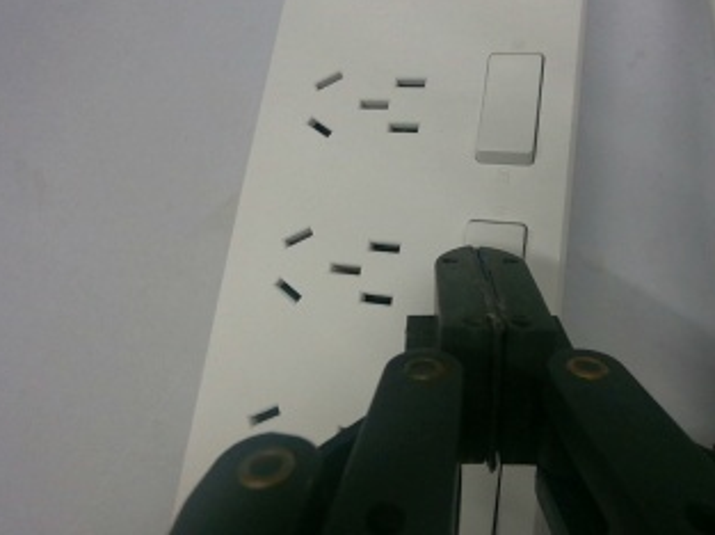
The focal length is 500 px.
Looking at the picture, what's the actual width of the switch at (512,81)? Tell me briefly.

From the image, the width of the switch at (512,81) is estimated at 1.3 cm.

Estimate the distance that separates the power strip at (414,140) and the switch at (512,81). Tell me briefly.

From the power strip at (414,140) to the switch at (512,81) it is 2.8 cm.

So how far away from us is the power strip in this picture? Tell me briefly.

The distance between the lens and the power strip is 12.4 cm.

